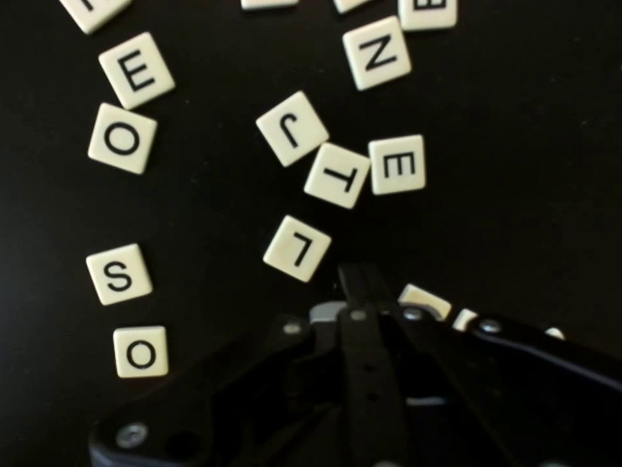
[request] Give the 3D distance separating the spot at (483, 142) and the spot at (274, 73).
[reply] 3.0 in.
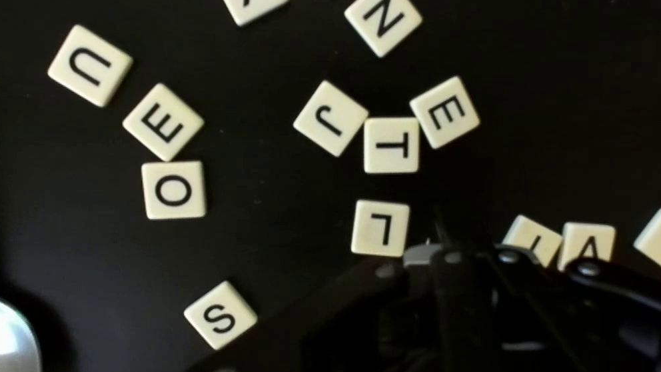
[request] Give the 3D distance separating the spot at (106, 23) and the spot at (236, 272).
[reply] 3.6 in.
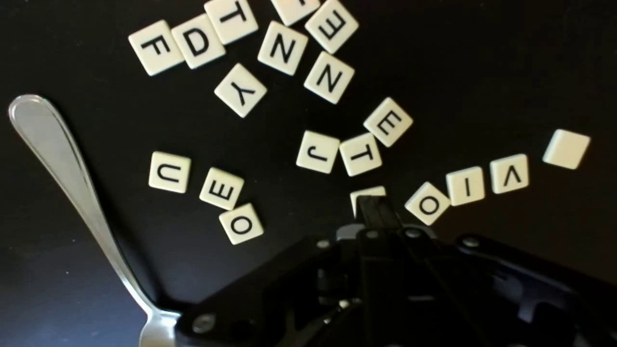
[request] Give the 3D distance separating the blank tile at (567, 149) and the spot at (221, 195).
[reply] 7.4 in.
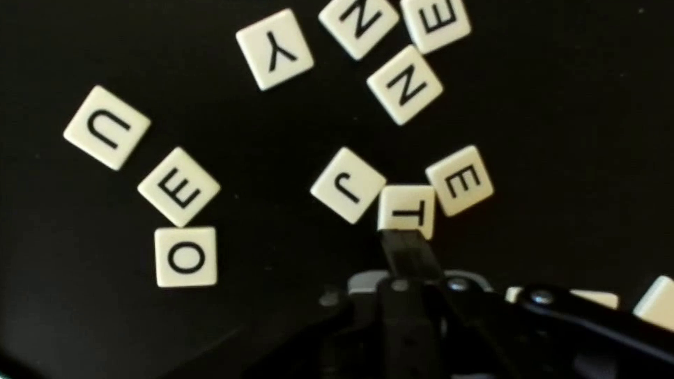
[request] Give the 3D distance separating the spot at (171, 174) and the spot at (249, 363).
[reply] 3.1 in.
